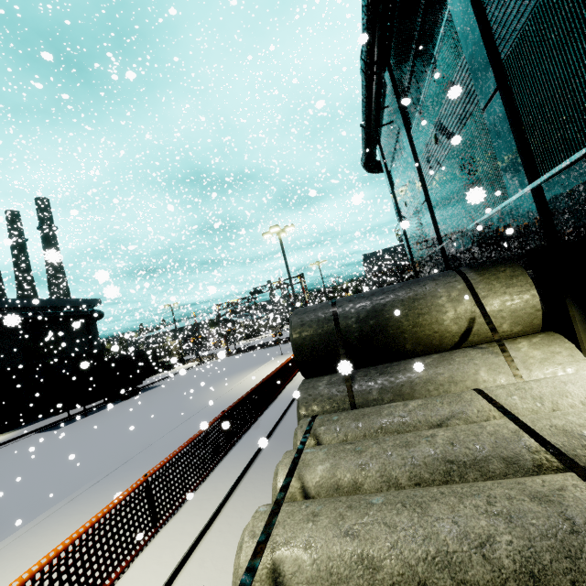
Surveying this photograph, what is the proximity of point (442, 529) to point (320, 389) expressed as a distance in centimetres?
457

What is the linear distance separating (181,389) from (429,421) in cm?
2387

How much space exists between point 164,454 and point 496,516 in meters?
10.3

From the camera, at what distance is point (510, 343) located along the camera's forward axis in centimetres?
607

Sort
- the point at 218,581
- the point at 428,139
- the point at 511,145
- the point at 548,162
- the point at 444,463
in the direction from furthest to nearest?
the point at 428,139
the point at 511,145
the point at 548,162
the point at 218,581
the point at 444,463

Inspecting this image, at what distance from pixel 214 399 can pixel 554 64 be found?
17192mm

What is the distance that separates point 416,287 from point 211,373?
26849mm

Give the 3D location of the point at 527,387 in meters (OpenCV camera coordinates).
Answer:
(3.21, 1.30, 4.00)

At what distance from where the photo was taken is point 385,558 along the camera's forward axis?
6.94ft

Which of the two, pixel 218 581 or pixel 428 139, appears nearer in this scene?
pixel 218 581

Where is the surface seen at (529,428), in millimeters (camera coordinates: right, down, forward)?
(2406, 1382, 2979)

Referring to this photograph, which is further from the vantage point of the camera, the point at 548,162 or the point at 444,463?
the point at 548,162

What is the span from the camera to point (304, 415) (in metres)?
6.38

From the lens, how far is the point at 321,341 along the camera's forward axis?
23.9ft

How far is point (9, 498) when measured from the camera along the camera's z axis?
9992 millimetres

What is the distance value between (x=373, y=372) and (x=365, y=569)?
4688mm

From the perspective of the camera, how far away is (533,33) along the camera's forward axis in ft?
18.7

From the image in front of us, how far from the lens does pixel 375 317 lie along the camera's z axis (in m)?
7.04

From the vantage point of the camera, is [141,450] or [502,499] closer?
[502,499]

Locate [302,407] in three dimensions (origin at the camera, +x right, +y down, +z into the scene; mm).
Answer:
(212, 2538, 6473)

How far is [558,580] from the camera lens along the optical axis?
1.80m

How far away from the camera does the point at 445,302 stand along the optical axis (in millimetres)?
6684

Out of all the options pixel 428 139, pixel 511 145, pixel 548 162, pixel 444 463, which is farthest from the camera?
pixel 428 139
